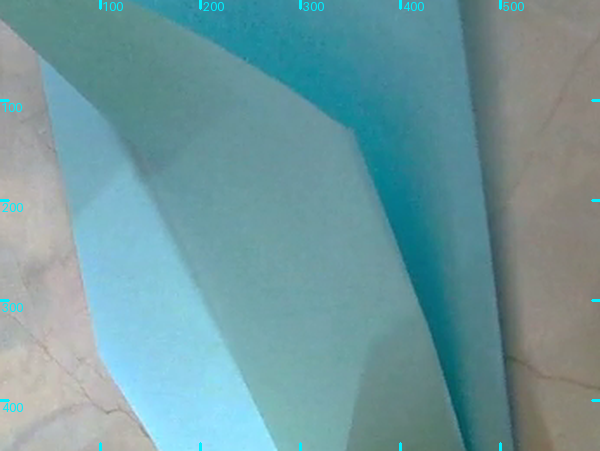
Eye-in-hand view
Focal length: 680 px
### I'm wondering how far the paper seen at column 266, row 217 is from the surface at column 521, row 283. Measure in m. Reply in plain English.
The distance is about 0.035m.

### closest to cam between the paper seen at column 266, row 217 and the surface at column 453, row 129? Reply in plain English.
The surface at column 453, row 129.

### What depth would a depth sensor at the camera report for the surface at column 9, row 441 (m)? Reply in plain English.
I'd estimate 0.234m.

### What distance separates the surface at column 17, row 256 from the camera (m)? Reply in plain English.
It's 0.174m away.

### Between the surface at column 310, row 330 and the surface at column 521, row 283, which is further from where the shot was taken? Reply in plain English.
The surface at column 310, row 330 is farther.

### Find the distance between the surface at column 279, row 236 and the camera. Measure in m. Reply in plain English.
The depth is 0.085m.

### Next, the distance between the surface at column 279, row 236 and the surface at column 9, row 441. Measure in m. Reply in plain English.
About 0.193m.

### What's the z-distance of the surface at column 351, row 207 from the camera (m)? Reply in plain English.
Maybe 0.074m.

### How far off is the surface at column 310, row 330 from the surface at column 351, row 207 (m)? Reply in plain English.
approx 0.019m

